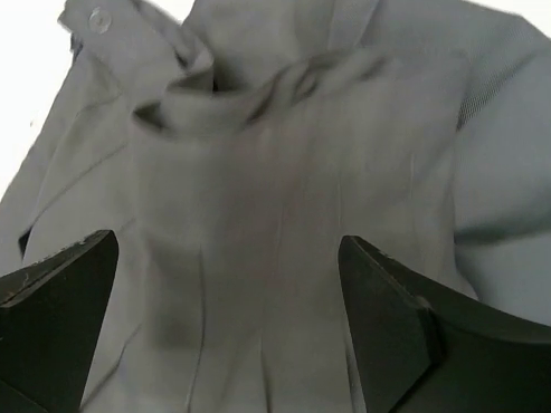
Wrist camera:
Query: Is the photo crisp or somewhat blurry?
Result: The photo is somewhat soft and blurry.
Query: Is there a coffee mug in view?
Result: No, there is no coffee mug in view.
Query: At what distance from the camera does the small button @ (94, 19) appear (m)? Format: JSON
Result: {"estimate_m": 0.255}
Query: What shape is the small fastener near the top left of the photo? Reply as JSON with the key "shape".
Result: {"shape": "round"}
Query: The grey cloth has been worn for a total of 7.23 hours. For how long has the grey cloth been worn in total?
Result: 7.23 hours
